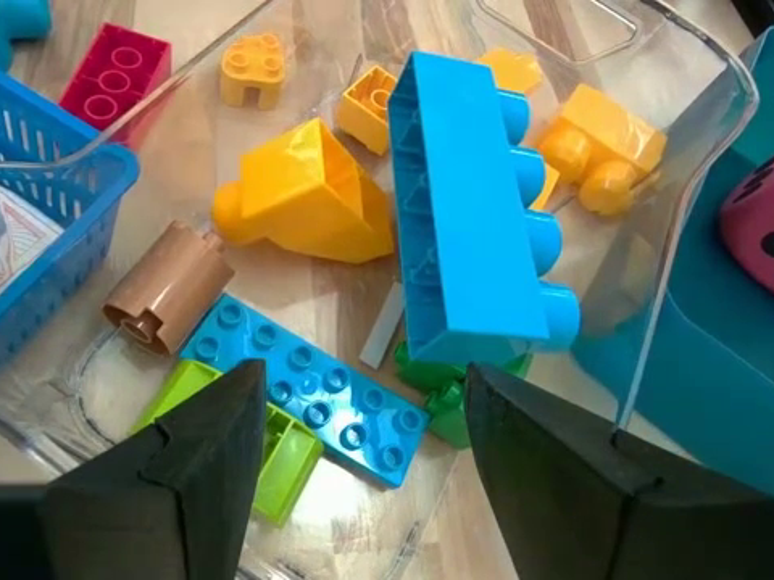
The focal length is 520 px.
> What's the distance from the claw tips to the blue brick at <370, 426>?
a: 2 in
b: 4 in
b
